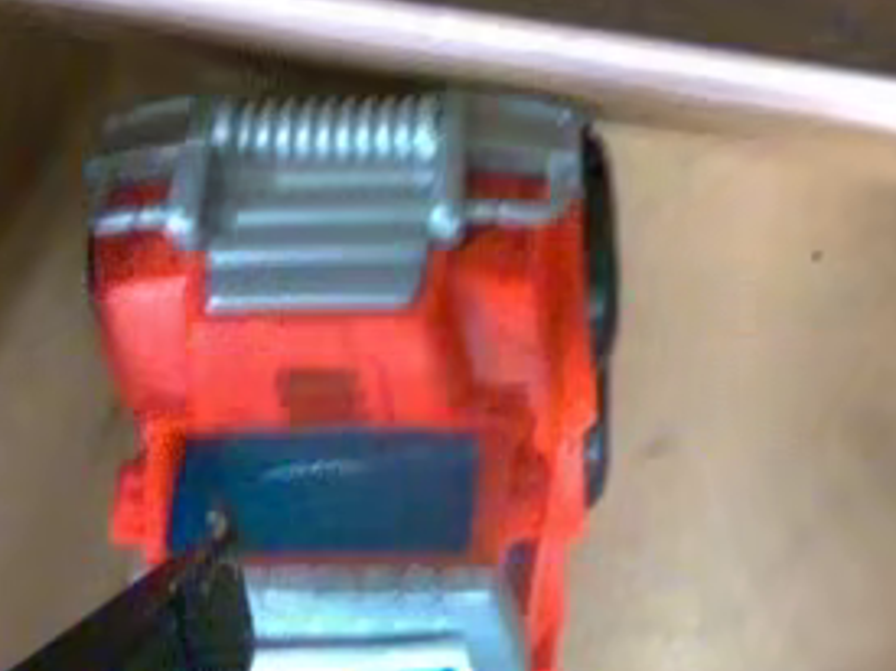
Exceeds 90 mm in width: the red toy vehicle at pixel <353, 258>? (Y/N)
N.
